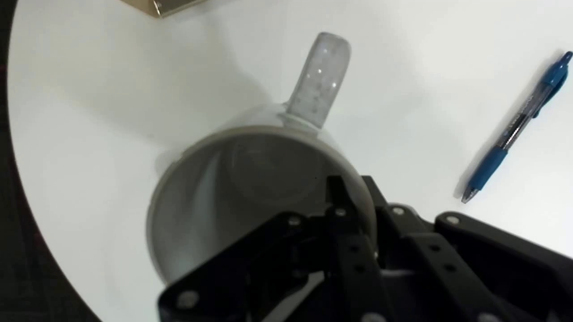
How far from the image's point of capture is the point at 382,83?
0.28 metres

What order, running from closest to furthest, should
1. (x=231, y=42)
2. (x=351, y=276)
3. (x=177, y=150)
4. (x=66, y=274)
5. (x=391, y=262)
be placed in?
(x=351, y=276) → (x=391, y=262) → (x=231, y=42) → (x=177, y=150) → (x=66, y=274)

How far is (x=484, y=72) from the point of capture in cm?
27.0

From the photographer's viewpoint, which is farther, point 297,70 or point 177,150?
point 177,150

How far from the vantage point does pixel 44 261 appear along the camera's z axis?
1204 mm

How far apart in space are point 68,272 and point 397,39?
0.39m

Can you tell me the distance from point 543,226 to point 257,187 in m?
0.26

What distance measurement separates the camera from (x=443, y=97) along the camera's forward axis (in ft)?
0.91

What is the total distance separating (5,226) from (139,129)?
4.185 ft

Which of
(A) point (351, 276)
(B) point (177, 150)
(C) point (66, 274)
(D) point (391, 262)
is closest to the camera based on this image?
(A) point (351, 276)

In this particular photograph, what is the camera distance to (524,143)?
27.9 centimetres

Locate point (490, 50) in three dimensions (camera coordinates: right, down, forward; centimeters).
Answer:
(16.3, -9.1, 26.6)

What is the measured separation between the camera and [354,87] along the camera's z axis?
28.0cm

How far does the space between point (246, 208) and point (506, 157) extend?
0.748 feet

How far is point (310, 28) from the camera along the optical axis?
0.27 meters

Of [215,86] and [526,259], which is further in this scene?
[215,86]

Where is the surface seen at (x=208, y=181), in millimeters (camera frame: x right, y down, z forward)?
(-45, 11, 185)

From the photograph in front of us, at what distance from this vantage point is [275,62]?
28.1 centimetres

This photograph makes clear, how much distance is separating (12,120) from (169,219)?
0.27 metres

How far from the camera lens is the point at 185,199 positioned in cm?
16.1

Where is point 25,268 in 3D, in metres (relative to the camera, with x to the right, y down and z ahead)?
(-0.975, 0.394, 1.218)

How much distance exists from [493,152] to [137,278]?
1.165 ft

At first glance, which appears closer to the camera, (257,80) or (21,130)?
(257,80)
